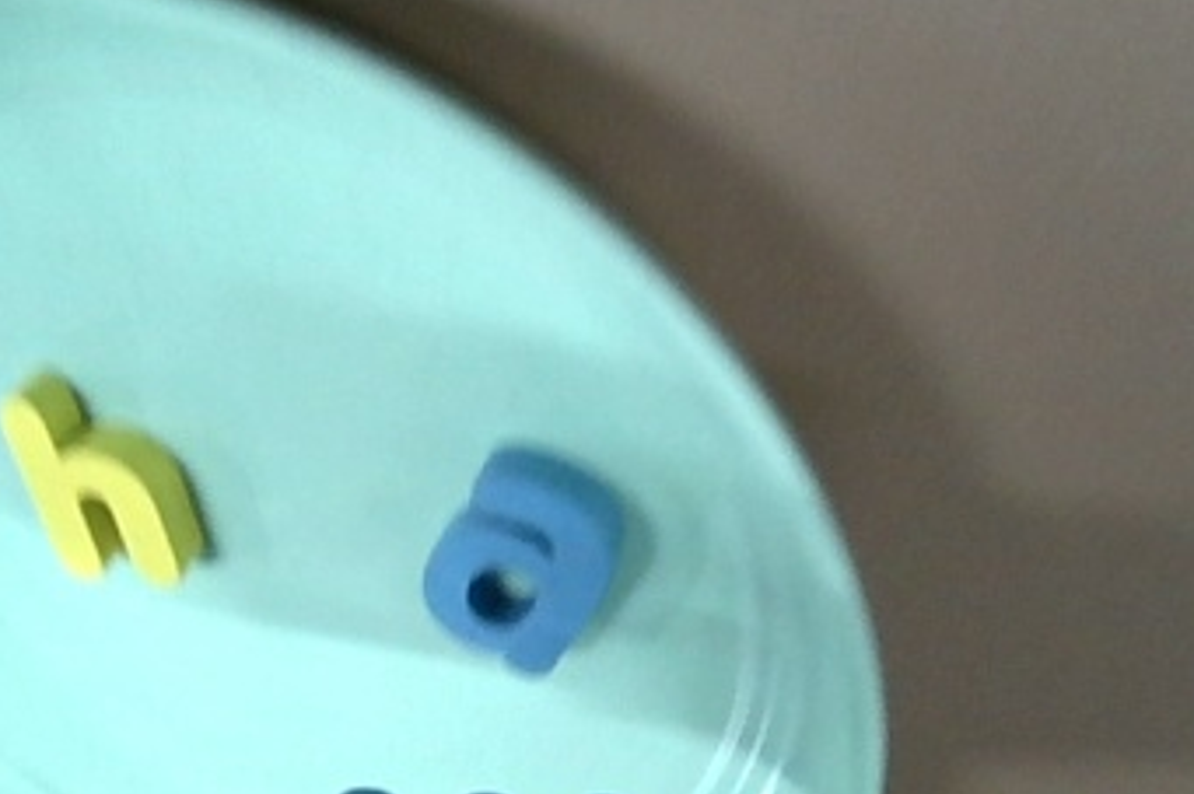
Q1. Quick check: width of the small blue foam letter located at (519, 578)?
(A) 1.2 centimetres
(B) 0.6 centimetres
(C) 2.3 centimetres
(D) 0.3 centimetres
A1. (C)

Q2. Depth to the small blue foam letter located at (519, 578), please.
(A) 65.1 centimetres
(B) 35.8 centimetres
(C) 19.7 centimetres
(D) 118.2 centimetres
A2. (C)

